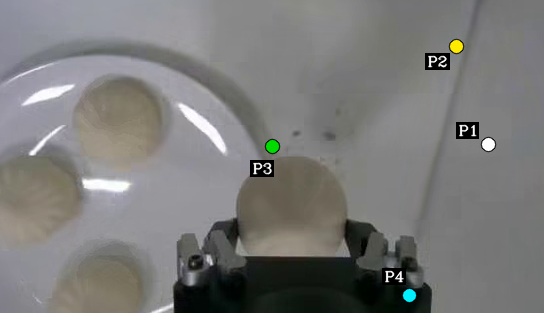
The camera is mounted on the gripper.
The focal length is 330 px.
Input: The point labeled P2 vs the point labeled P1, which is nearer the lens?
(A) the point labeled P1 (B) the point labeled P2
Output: A
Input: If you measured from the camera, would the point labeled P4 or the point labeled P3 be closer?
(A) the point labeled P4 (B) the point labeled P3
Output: A
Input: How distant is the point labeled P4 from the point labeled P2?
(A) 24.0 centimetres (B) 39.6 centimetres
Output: B
